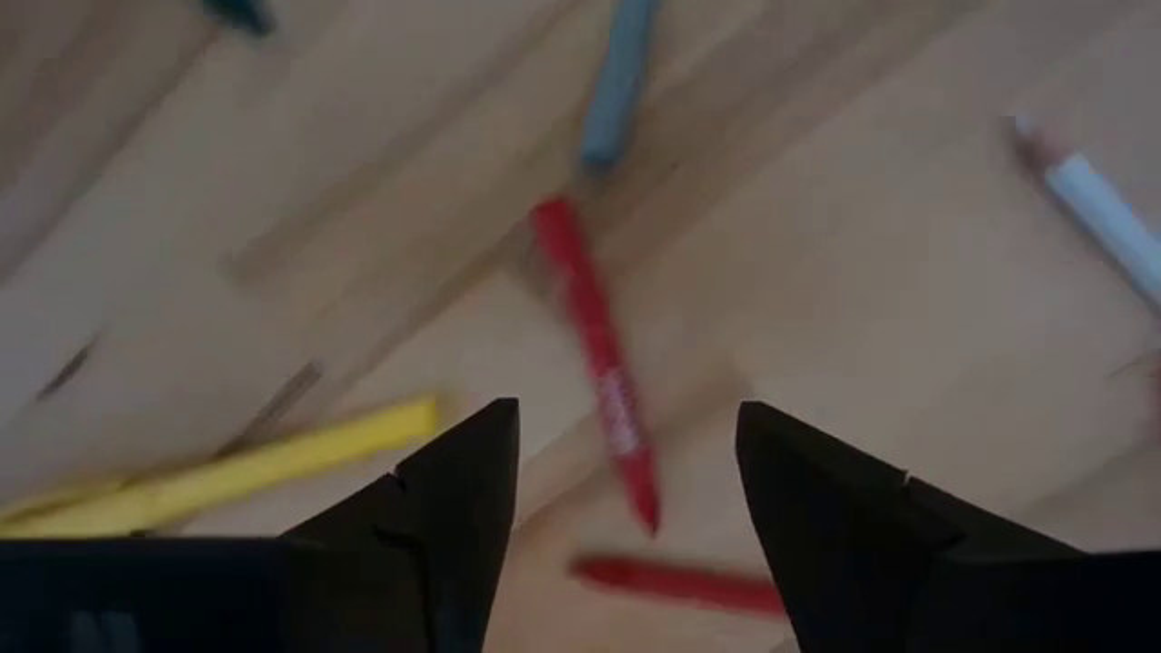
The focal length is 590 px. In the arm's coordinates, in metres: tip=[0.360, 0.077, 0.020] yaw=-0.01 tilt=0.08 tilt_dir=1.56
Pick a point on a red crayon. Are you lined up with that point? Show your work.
Red crayon: at (597, 354)
Going straight down, the gripper lands at: (628, 382)
Offset right in the picture: about -0.007 m
Offset up in the picture: about 0.007 m
Picture right, in the arm's axes = (cos(yaw), sin(yaw)) = (cos(-0.01), sin(-0.01)) = (1.000, -0.010)
Picture up, in the arm's axes = (-sin(yaw), cos(yaw)) = (0.010, 1.000)
Move = offset right * picture right + offset up * picture up = -0.007 * (1.000, -0.010) + 0.007 * (0.010, 1.000) = (-0.007, 0.007) m
New position = tip + move = (0.360, 0.077) + (-0.007, 0.007) = (0.353, 0.084) m
Distance to move = sqrt((-0.007)^2 + 0.007^2) = 0.010 m
Lined up (within 0.02 m)? 0.010 < 0.02, so yes
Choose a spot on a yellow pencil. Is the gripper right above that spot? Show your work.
Yellow pencil: at (227, 474)
Going straight down, the gripper lands at: (628, 382)
Offset right in the picture: about -0.096 m
Offset up in the picture: about -0.023 m
Picture right, in the arm's axes = (cos(yaw), sin(yaw)) = (cos(-0.01), sin(-0.01)) = (1.000, -0.010)
Picture up, in the arm's axes = (-sin(yaw), cos(yaw)) = (0.010, 1.000)
Move = offset right * picture right + offset up * picture up = -0.096 * (1.000, -0.010) + (-0.023) * (0.010, 1.000) = (-0.096, -0.022) m
New position = tip + move = (0.360, 0.077) + (-0.096, -0.022) = (0.264, 0.055) m
Distance to move = sqrt((-0.096)^2 + (-0.022)^2) = 0.098 m
Lined up (within 0.02 m)? 0.098 >= 0.02, so no
